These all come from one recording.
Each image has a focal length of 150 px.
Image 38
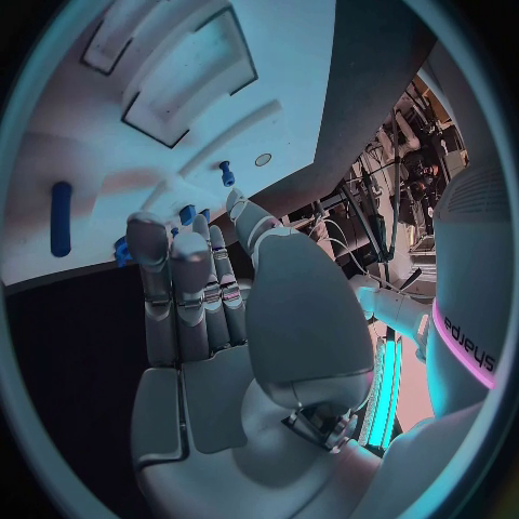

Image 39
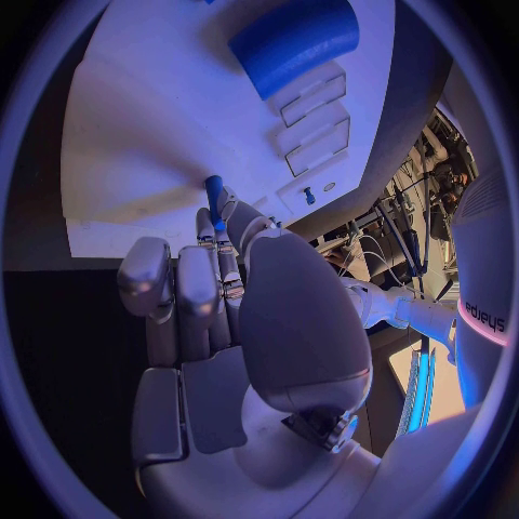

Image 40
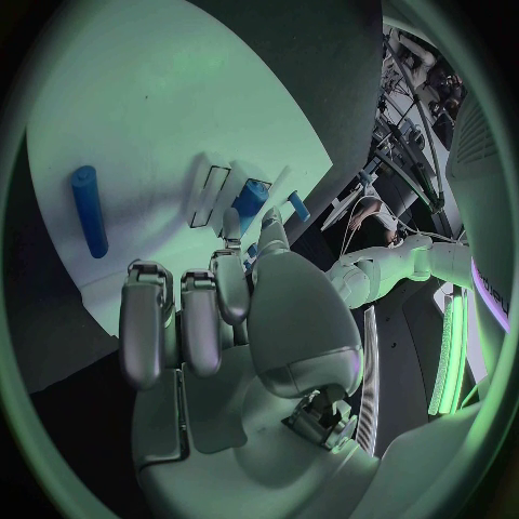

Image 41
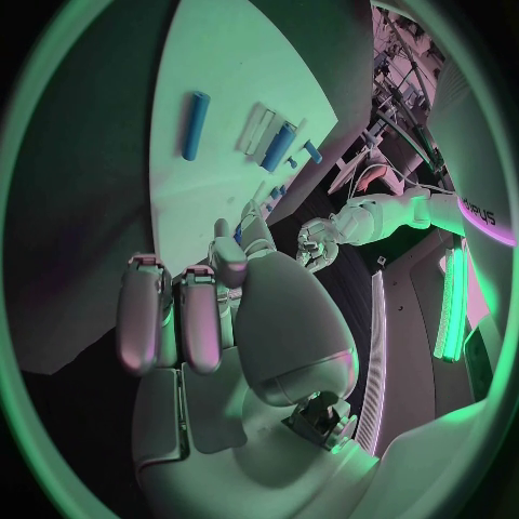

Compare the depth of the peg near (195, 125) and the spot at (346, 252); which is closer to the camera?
the peg near (195, 125)

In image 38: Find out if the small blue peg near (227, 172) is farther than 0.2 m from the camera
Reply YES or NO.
NO

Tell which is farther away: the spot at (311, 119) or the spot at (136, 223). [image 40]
the spot at (311, 119)

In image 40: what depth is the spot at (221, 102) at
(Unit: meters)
about 0.070 m

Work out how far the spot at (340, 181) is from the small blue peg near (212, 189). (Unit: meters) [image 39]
about 0.227 m

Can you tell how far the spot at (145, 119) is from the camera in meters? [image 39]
about 0.061 m

